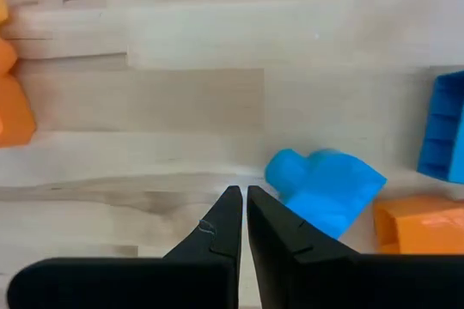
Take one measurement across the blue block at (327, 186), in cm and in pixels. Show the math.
True size ≈ 6.0 cm
Endpoints: (280, 152), (361, 211)
Apparent size = √((361 - 280)² + (211 - 152)²) = 100 px
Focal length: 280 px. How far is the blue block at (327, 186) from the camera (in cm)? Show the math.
Depth = focal length × true size / apparent size = 280 × 6.0 / 100 = 16.8 cm
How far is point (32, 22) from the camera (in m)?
0.205
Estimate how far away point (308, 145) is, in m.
0.192
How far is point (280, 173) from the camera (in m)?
0.179
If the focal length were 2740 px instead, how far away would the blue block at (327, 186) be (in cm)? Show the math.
Depth = focal length × true size / apparent size = 2740 × 6.0 / 100 = 164.4 cm
